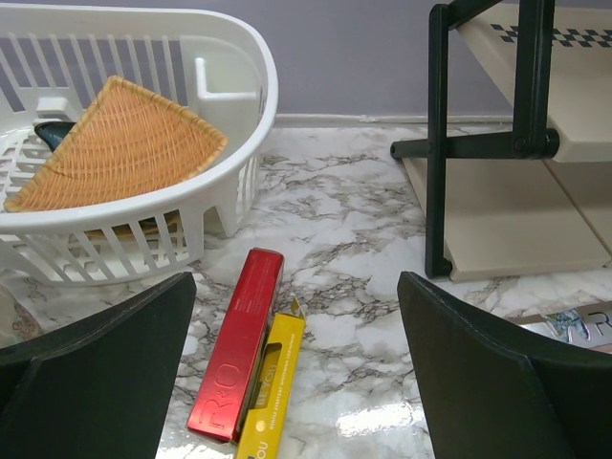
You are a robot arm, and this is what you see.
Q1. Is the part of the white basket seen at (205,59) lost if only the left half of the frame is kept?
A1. no

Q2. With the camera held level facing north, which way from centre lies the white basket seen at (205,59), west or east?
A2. west

